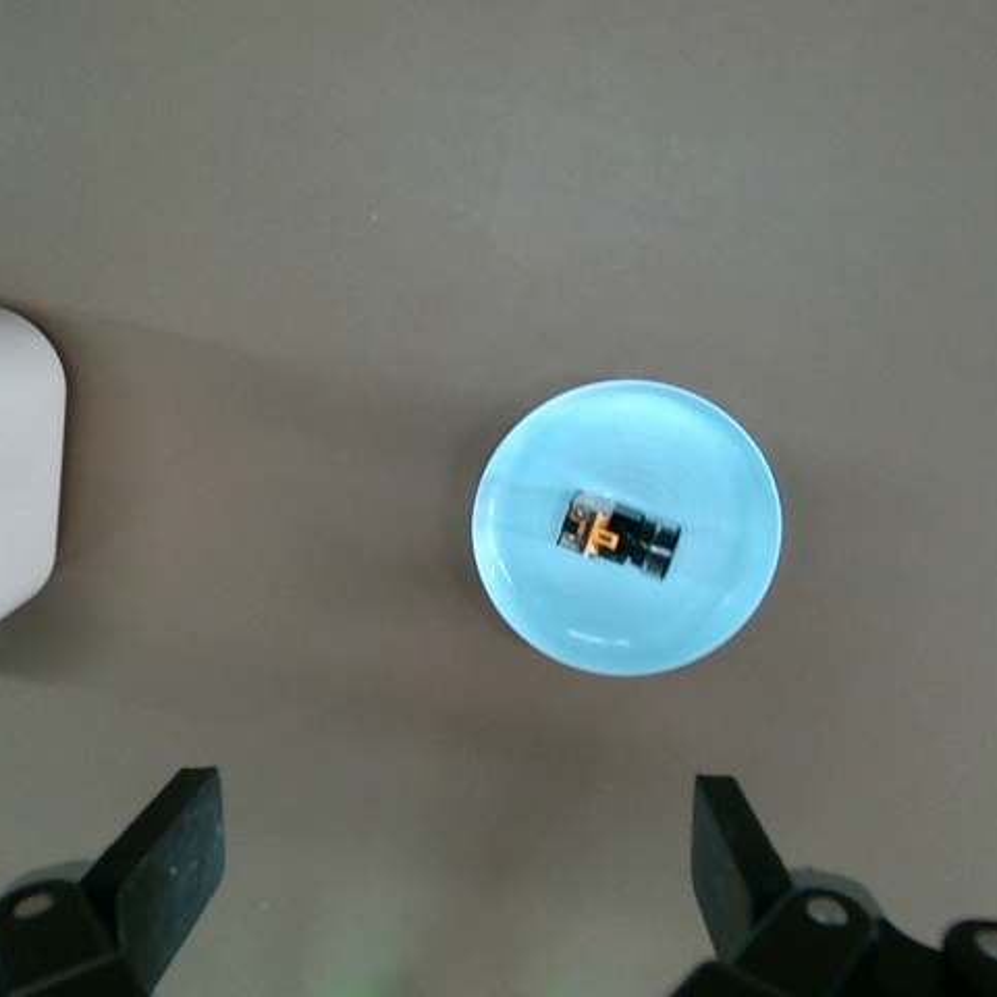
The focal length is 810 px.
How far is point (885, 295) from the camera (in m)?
0.455
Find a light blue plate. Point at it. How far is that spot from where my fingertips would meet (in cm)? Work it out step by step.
Where the fingertips would meet: at (465, 794), depth ≈ 16.4 cm
Light blue plate: at (644, 445), depth ≈ 48.0 cm
Forward = object depth − fingertip depth = 48.0 − 16.4 = 31.6 cm
Right of the fingertips ≈ 8.6 cm
Down from the fingertips ≈ -9.3 cm
Distance = √(forward² + right² + down²) = √(31.6² + 8.6² + (-9.3)²) = 34.0 cm
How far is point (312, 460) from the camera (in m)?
0.503
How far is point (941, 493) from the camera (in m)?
0.480
